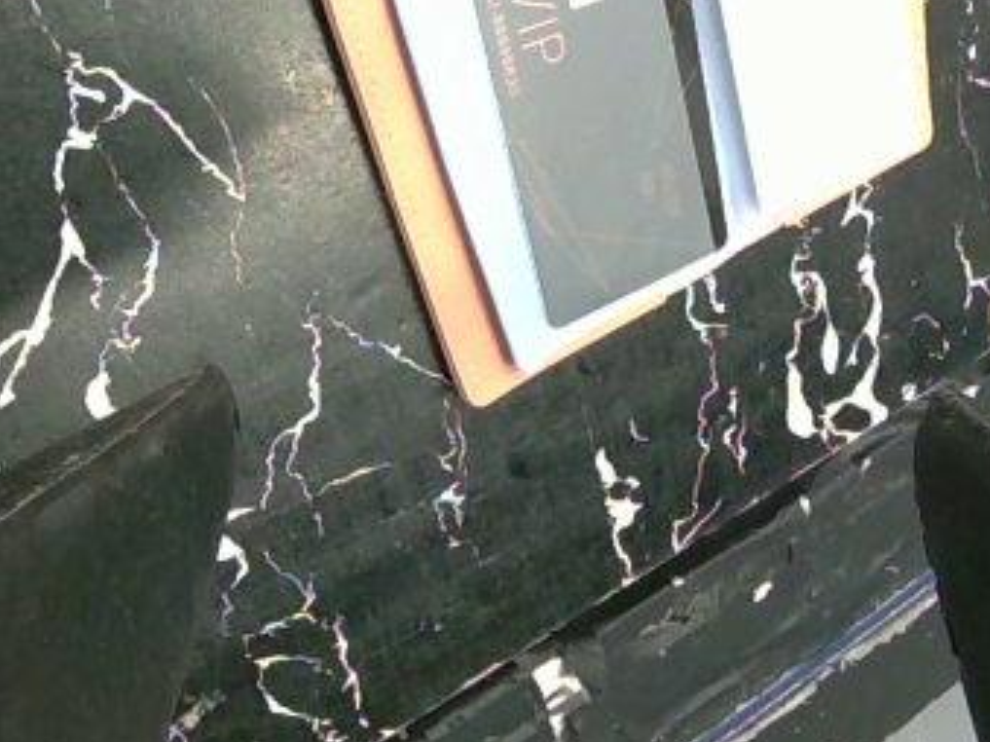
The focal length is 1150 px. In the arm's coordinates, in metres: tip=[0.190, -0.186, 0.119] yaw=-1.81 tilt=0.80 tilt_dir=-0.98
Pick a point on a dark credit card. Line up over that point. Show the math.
Dark credit card: pixel (588, 18)
Going straight down, the gripper lands at: (283, 214)
Gap right in the image ~ 0.067 m
Gap up in the image ~ 0.036 m
Image right, in the arm's axes = (cos(yaw), sin(yaw)) = (cos(-1.81), sin(-1.81)) = (-0.237, -0.972)
Image up, in the arm's axes = (-sin(yaw), cos(yaw)) = (0.972, -0.237)
Move = gap right * image right + gap up * image up = 0.067 * (-0.237, -0.972) + 0.036 * (0.972, -0.237) = (0.019, -0.074) m
Goal = tip + move = (0.190, -0.186) + (0.019, -0.074) = (0.209, -0.260) m
Length of the move = sqrt(0.019**2 + (-0.074)**2) = 0.076 m
Lined up before moving (within 0.02 m)? 0.076 >= 0.02, so no
